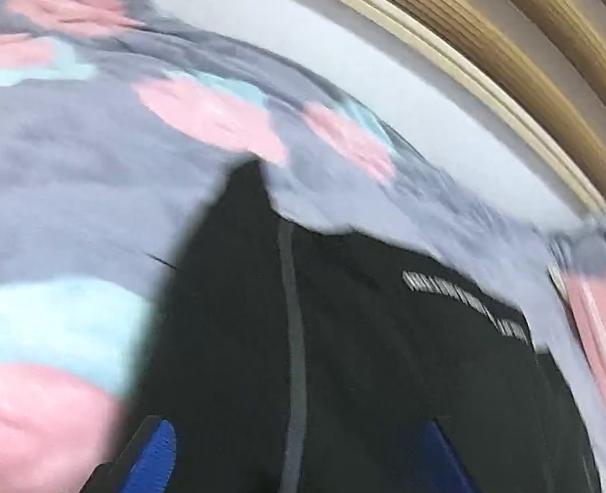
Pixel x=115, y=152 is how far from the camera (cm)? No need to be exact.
I'd estimate 37 centimeters.

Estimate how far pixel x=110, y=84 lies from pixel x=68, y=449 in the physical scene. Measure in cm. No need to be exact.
46 centimeters

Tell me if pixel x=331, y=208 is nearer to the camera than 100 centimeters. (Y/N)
Y.

